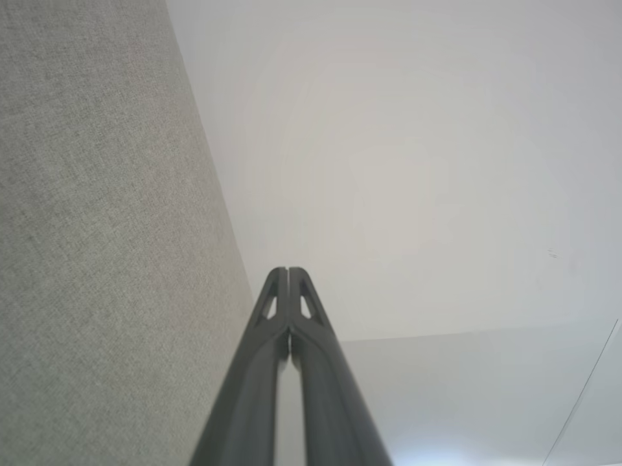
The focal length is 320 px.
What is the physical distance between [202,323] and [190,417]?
0.259ft

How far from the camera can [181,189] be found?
11.35 inches

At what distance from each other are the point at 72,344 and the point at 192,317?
127mm

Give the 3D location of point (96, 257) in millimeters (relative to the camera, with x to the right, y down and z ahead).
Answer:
(-125, 14, 177)

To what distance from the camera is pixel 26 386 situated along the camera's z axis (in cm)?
13.4

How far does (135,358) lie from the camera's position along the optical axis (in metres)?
0.203

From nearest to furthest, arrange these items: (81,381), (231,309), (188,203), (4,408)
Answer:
(4,408)
(81,381)
(188,203)
(231,309)

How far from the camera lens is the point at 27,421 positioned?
133 mm

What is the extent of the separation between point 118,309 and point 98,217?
0.058 m

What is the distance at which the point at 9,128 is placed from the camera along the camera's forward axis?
0.434 ft

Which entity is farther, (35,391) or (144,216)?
(144,216)

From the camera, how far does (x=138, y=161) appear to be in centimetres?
22.5

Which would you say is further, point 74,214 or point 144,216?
point 144,216

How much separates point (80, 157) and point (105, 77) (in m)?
0.068

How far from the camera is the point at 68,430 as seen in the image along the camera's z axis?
0.153 metres

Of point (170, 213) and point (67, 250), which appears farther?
point (170, 213)

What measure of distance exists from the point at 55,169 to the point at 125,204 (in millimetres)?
53

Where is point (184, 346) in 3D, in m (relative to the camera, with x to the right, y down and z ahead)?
(-0.106, 0.095, 0.265)

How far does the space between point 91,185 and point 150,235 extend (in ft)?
0.200

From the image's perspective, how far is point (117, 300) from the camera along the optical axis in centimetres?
19.0

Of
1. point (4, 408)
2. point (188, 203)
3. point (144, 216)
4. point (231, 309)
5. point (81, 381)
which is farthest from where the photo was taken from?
point (231, 309)

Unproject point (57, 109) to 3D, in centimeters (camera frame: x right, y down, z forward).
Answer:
(-13.7, -6.7, 15.9)

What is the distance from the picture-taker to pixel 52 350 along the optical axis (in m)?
0.146
